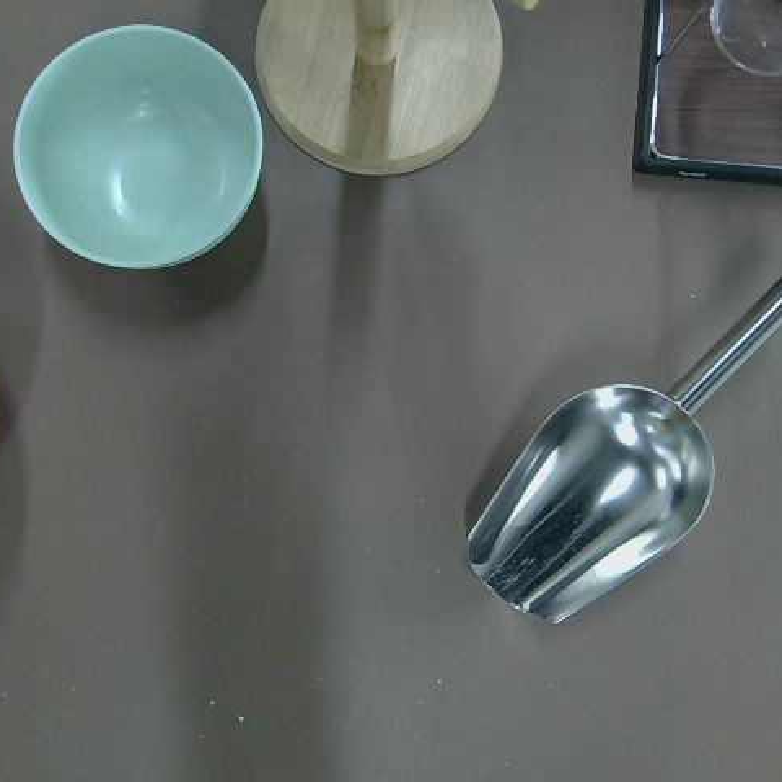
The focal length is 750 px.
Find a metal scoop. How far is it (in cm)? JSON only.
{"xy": [608, 487], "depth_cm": 42.2}
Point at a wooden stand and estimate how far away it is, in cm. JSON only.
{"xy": [377, 85], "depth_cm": 45.3}
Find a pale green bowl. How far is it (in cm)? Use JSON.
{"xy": [137, 142], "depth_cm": 45.2}
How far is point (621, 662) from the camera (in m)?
0.441
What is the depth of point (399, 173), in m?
0.460
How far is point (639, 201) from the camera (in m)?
0.457
